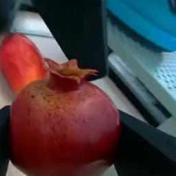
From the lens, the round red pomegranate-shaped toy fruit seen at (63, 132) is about 7.6 cm away.
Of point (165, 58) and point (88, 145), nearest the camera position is point (88, 145).
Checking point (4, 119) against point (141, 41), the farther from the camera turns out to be point (141, 41).
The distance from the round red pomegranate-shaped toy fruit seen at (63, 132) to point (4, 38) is 25.8 cm.
